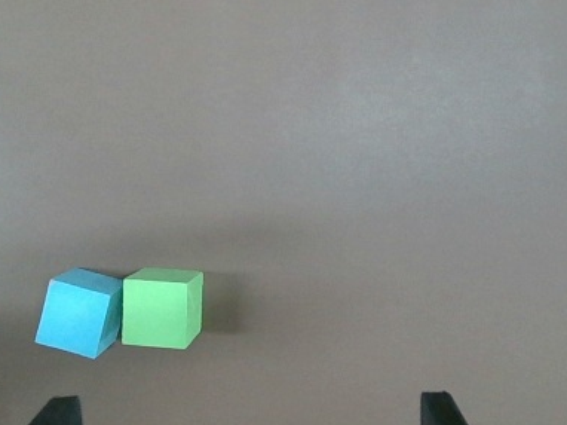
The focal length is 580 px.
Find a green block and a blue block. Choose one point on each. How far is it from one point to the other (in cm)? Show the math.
Green block: at (164, 309), depth ≈ 51.5 cm
Blue block: at (80, 314), depth ≈ 52.1 cm
Offset across the image ≈ 7.7 cm
Depth offset = 52.1 − 51.5 = 0.6 cm
Straight-line distance = √(offset across the image² + depth offset²) = √(7.7² + 0.6²) = 7.7 cm
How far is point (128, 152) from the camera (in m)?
0.573
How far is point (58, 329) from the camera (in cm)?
52.2
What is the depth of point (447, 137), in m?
0.559
